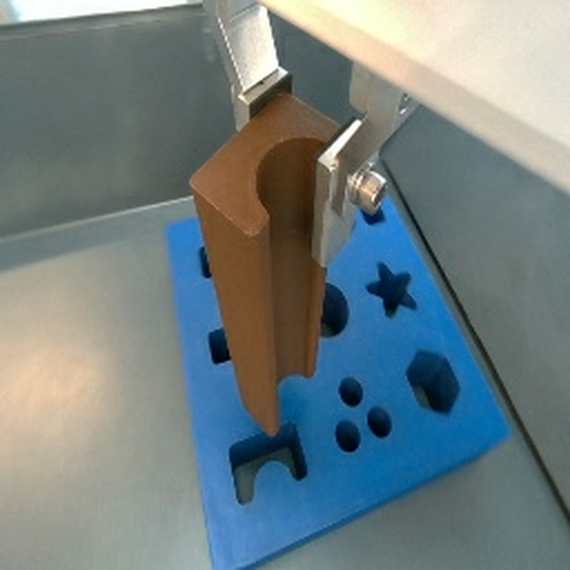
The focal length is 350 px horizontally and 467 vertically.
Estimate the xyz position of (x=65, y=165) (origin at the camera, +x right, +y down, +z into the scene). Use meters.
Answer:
(-0.224, -0.094, 0.363)

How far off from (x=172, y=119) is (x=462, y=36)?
1.175ft

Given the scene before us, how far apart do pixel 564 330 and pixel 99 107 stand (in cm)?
46.1

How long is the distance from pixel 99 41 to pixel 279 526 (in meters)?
0.346

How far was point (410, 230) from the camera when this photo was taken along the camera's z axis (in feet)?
1.370

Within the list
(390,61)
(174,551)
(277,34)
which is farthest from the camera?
(277,34)

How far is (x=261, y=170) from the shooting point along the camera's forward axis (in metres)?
0.125

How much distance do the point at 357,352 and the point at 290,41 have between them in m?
0.256

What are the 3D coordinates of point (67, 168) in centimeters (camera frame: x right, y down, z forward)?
(-22.3, -9.3, 36.5)

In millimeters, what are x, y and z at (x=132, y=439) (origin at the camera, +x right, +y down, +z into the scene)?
(-124, 99, 294)

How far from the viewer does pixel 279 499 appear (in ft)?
0.769

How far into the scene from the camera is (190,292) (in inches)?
11.90

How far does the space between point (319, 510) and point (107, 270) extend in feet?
0.919

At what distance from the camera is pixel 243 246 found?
115 millimetres

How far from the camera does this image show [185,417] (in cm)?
30.5

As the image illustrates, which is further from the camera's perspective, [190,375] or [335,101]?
[335,101]

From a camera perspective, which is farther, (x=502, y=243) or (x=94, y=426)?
(x=502, y=243)

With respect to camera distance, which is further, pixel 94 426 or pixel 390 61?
pixel 94 426

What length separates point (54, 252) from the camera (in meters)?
0.376

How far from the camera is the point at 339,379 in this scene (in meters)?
0.274

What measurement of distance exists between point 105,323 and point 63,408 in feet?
0.222

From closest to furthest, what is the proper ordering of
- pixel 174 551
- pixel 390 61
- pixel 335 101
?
pixel 390 61 < pixel 174 551 < pixel 335 101

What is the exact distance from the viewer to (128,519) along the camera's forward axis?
0.876 ft
